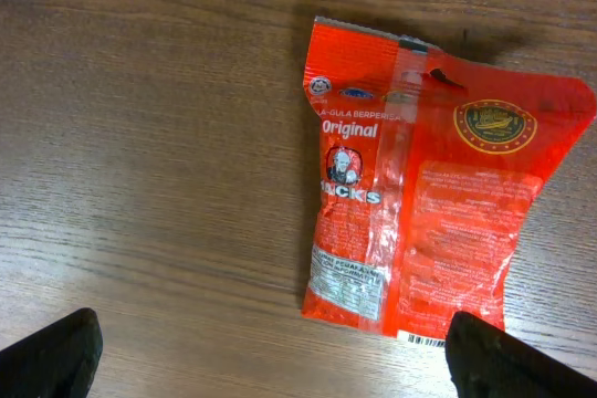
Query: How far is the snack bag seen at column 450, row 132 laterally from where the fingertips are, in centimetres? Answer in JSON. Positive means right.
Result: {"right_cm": 6.9}
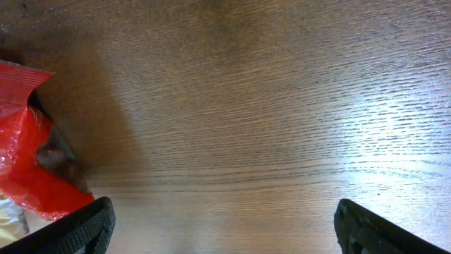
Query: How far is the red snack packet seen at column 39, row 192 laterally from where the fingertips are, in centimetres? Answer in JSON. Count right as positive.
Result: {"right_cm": -15.1}
